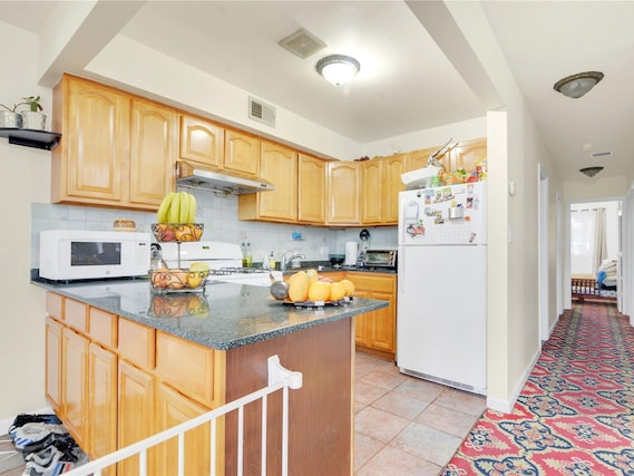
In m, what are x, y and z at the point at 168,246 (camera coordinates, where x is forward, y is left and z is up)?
(2.84, 1.19, -0.07)

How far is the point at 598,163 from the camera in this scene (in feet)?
15.5

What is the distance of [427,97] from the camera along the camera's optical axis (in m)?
3.00

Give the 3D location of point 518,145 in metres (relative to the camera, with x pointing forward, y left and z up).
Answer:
(2.62, -1.56, 0.71)

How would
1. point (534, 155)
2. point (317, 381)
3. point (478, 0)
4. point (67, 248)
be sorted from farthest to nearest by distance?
1. point (534, 155)
2. point (67, 248)
3. point (478, 0)
4. point (317, 381)

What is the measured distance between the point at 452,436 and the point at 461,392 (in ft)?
2.22

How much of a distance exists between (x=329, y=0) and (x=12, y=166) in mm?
2120

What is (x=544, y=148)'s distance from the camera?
3.83m

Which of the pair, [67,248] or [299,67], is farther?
[299,67]

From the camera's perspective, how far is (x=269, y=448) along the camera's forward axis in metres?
1.06

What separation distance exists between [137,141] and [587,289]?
8319mm

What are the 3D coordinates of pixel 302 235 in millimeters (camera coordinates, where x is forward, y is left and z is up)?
(4111, 165, 27)

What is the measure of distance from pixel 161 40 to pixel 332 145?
2029 millimetres

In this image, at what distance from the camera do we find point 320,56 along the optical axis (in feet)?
7.93

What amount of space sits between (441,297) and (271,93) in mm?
2223

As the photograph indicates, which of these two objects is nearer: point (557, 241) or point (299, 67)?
point (299, 67)

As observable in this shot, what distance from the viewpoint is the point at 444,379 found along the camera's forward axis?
268cm

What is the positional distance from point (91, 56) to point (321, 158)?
235cm

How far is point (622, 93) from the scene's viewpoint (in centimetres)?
269

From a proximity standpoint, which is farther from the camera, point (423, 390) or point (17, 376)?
point (423, 390)

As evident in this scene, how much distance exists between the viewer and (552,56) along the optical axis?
2.22 m

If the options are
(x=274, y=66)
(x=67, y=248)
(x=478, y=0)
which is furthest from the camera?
(x=274, y=66)

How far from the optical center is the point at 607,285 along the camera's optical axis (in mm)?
6554
